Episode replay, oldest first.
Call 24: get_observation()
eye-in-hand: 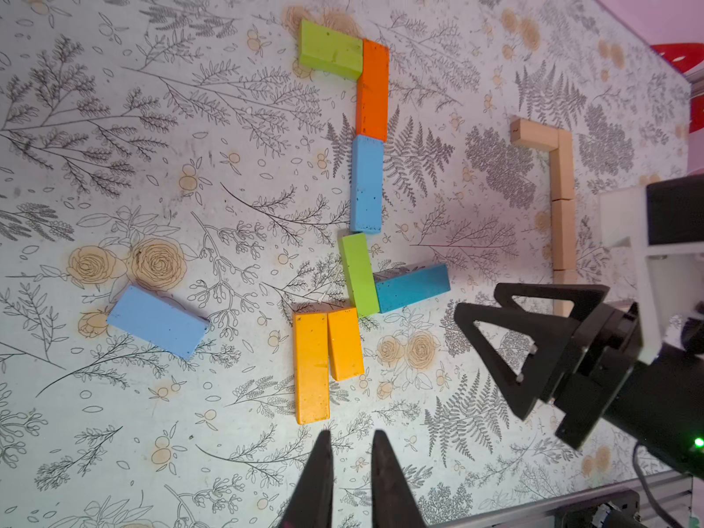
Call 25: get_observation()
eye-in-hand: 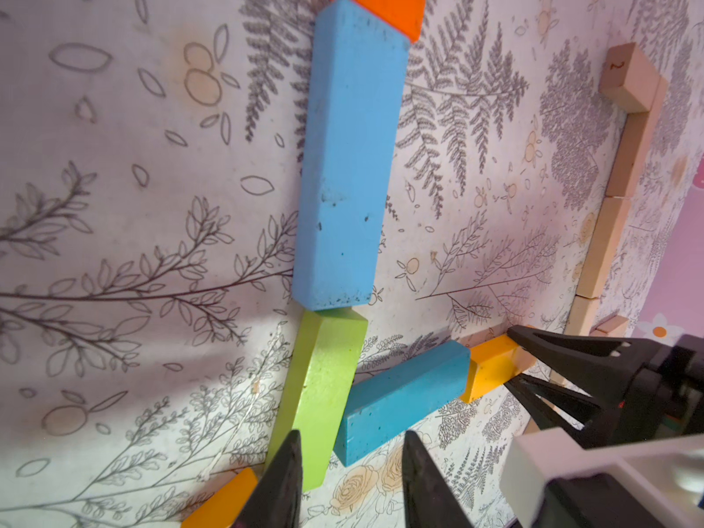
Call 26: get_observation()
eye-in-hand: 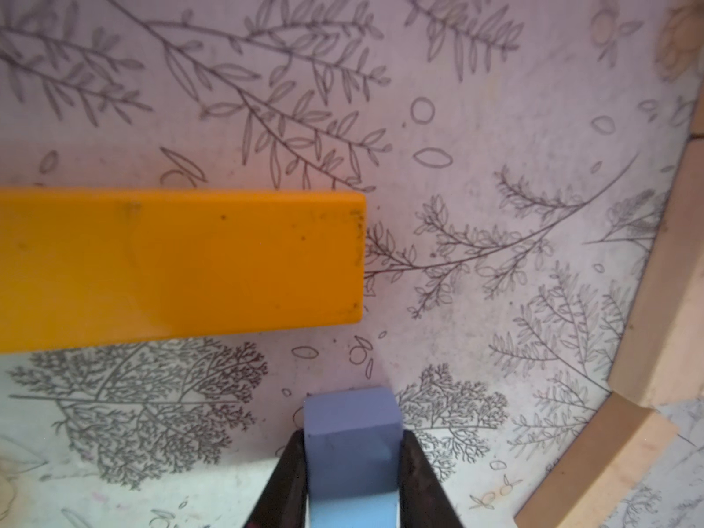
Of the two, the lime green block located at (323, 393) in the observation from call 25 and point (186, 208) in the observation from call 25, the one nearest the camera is point (186, 208) in the observation from call 25.
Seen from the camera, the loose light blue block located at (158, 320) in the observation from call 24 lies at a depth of 21.5 centimetres.
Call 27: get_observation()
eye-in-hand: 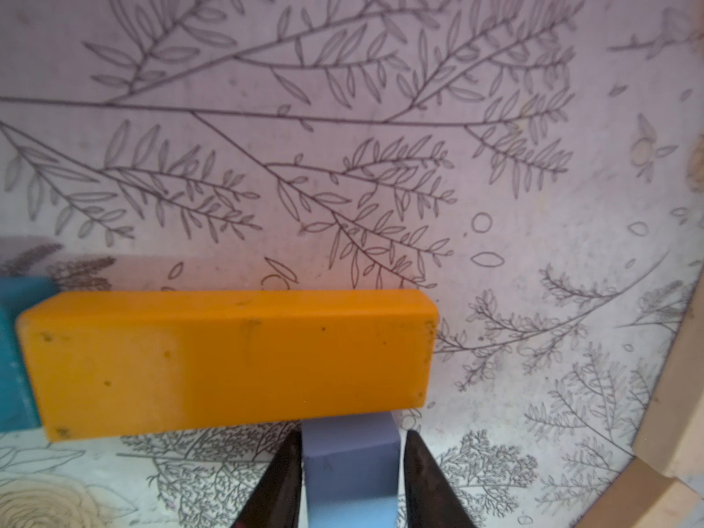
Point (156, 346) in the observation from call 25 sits 8.8 centimetres from the camera.
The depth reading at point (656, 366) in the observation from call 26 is 9.8 centimetres.
